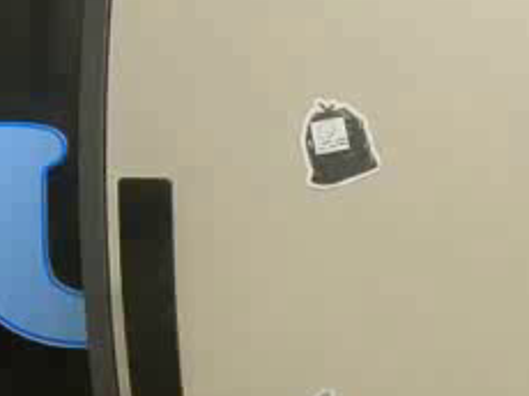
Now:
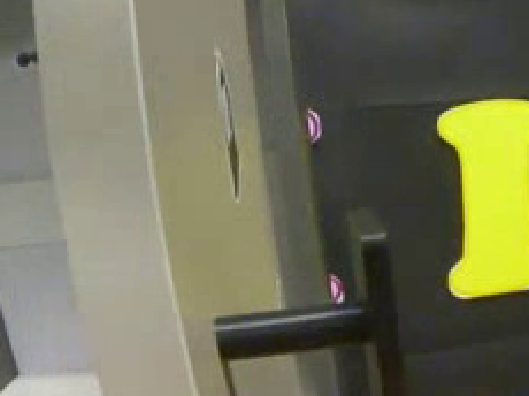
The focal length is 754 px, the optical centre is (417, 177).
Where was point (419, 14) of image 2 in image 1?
out of view
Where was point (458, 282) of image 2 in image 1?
out of view
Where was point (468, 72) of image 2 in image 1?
out of view
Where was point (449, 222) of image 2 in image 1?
out of view
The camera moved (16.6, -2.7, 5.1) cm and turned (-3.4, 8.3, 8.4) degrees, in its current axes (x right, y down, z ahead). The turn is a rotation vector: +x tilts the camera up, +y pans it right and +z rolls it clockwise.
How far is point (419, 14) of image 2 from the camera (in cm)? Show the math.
In image 1: out of view, so can't triangulate
Depth ≈ 102.0 cm
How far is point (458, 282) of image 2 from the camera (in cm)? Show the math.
In image 1: out of view, so can't triangulate
Depth ≈ 109.1 cm
